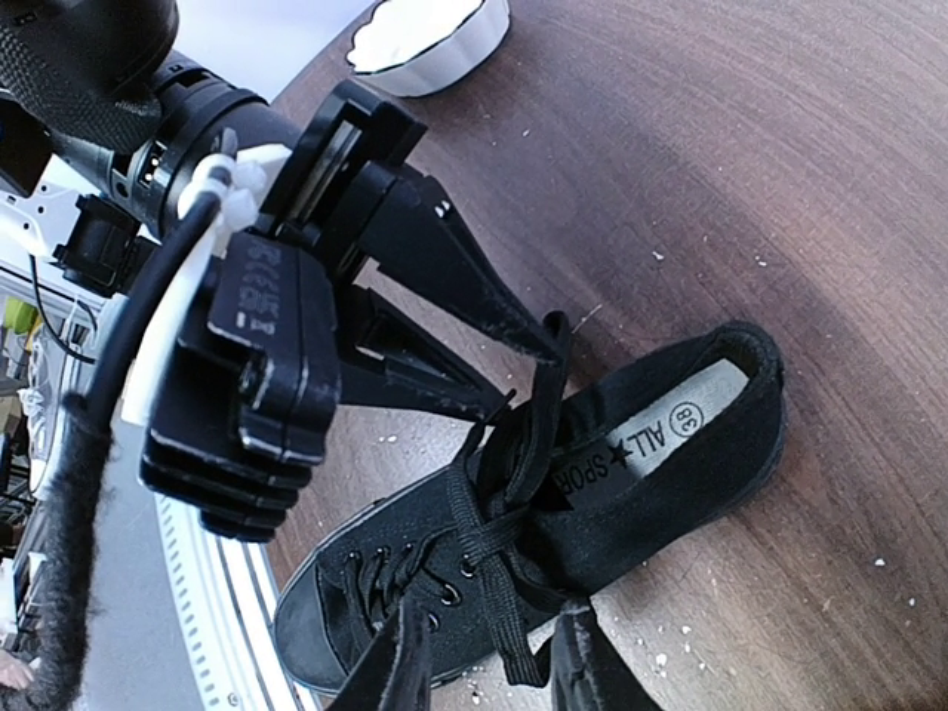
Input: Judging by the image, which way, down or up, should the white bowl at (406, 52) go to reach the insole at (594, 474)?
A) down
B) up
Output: A) down
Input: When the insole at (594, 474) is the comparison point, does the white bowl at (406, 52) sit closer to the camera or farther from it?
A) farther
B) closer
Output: A) farther
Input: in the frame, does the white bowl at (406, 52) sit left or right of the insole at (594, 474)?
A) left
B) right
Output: A) left
